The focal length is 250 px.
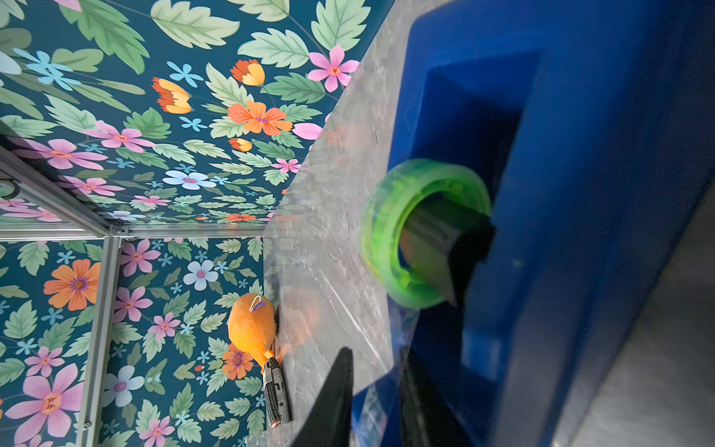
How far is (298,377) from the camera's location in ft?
1.386

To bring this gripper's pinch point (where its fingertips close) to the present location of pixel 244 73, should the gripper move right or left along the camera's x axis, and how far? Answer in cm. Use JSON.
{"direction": "left", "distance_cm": 14.1}

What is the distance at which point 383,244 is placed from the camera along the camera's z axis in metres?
0.067

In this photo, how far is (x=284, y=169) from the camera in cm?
50.3

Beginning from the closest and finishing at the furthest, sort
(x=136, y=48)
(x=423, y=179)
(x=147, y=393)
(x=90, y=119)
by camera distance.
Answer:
(x=423, y=179) → (x=136, y=48) → (x=90, y=119) → (x=147, y=393)

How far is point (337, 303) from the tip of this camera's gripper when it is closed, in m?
0.200

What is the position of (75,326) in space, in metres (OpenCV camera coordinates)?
(-0.743, 0.256, 0.637)

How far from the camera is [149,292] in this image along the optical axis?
2.371 ft

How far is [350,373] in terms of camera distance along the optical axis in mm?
85

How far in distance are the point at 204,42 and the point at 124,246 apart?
2.484ft

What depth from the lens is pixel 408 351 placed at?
81 mm

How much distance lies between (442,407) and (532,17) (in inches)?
3.35

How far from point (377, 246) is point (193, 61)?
12.49 inches

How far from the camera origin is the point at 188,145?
404 millimetres

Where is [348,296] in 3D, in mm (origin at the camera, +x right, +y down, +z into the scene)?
(-19, 77, 265)

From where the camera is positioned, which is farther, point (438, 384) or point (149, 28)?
point (149, 28)

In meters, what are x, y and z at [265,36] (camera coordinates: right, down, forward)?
(-0.100, -0.167, 0.245)

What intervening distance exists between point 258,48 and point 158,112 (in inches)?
7.26

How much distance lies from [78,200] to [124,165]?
0.214 metres

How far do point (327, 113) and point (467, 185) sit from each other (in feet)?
1.085

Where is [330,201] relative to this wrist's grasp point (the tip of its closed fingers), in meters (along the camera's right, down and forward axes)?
(-0.045, -0.070, 0.216)

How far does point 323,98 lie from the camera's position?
330 mm

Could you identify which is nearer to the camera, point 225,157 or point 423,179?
point 423,179

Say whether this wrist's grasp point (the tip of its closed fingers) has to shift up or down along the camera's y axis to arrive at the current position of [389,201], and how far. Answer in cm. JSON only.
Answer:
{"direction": "up", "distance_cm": 5.5}

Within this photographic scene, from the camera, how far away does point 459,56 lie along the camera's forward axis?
0.061 m

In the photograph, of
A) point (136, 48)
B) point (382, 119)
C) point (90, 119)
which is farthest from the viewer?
point (90, 119)
